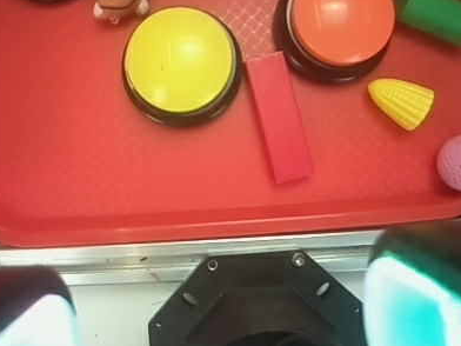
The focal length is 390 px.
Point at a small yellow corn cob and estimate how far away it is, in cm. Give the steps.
Position in the image: (401, 102)
Opposite edges: (368, 91), (429, 114)
Apparent span = √((429 - 368)² + (114 - 91)²) = 65 px
Real span ≈ 4.4 cm
Depth = focal length × real span / apparent span = 390 × 4.4 / 65 = 26.4 cm
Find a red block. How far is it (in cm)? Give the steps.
Position in the image: (280, 117)
Opposite edges: (263, 56), (295, 180)
Apparent span = √((295 - 263)² + (180 - 56)²) = 128 px
Real span ≈ 9.2 cm
Depth = focal length × real span / apparent span = 390 × 9.2 / 128 = 28.0 cm
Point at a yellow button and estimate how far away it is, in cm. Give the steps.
Position in the image: (180, 60)
Opposite edges: (182, 7), (182, 126)
Apparent span = 126 - 7 = 119 px
Real span ≈ 8.1 cm
Depth = focal length × real span / apparent span = 390 × 8.1 / 119 = 26.5 cm
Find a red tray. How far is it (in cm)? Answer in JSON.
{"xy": [46, 181], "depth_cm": 29.0}
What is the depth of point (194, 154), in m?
0.291
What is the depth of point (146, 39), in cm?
25.9
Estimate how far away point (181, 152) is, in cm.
29.2
